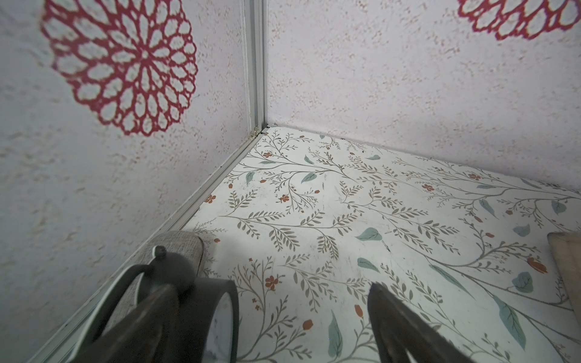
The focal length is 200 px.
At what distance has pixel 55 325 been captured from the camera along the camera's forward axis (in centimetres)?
21.0

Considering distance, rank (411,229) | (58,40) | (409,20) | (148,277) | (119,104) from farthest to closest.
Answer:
(409,20), (411,229), (119,104), (58,40), (148,277)

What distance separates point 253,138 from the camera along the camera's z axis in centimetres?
43.6

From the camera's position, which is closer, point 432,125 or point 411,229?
point 411,229

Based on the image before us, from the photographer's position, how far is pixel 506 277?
0.691 feet

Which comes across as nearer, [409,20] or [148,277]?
[148,277]

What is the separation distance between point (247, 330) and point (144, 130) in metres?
0.241

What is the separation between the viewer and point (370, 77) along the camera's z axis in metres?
0.372

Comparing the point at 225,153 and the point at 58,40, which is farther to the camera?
the point at 225,153

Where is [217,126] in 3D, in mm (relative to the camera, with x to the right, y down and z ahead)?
(-110, -91, 375)

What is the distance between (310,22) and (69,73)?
1.152ft

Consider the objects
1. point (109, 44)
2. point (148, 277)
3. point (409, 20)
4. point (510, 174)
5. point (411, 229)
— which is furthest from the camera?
point (510, 174)

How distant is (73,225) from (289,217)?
231 millimetres

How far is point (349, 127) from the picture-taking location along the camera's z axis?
43.3 cm

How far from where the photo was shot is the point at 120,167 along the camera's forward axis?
23.9cm

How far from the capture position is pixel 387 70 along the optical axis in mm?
355

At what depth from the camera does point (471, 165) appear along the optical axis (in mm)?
375

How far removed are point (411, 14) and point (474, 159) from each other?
0.856 ft

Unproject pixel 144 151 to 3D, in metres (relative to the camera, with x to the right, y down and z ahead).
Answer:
(-0.170, -0.034, 0.263)

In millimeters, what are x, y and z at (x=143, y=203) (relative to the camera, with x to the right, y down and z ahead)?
(-180, 30, 276)

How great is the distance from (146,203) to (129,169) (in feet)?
0.171

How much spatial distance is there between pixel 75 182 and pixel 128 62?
129 mm

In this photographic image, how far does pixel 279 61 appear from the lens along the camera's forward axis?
42.1 centimetres
